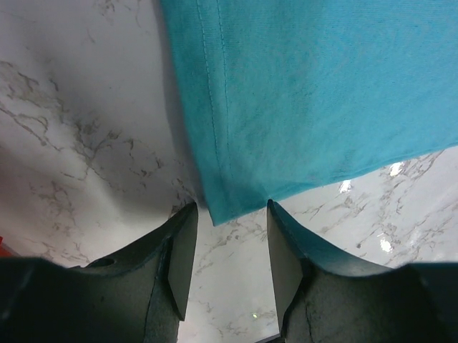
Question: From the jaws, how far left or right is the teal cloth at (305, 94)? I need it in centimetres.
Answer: About 3.3 centimetres to the right.

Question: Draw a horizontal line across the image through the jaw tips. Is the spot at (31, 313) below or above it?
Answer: In the image, the spot at (31, 313) is below the jaw tips.

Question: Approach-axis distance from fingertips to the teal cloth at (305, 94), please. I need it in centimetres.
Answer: 2.0 centimetres in the pointing direction.

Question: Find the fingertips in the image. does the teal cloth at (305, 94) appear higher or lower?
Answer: In the image, the teal cloth at (305, 94) appears higher than the fingertips.

